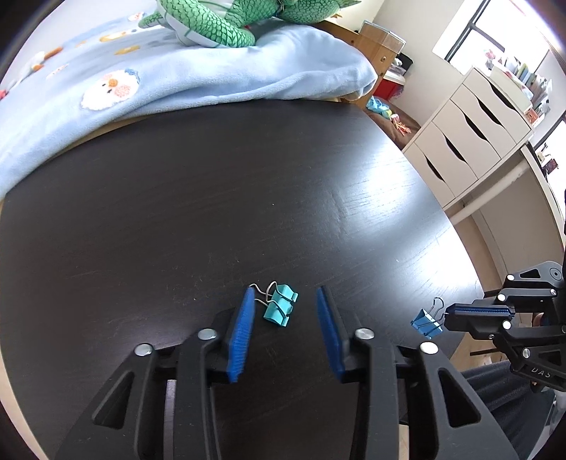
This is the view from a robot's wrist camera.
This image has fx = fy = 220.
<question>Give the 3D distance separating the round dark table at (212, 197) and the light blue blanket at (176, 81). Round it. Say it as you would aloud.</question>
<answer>Sixteen centimetres.</answer>
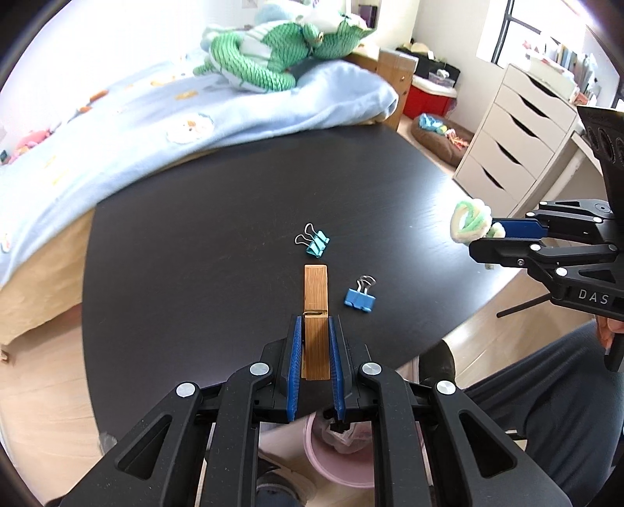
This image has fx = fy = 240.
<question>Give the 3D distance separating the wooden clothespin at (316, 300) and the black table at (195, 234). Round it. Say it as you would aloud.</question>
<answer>Twenty centimetres.</answer>
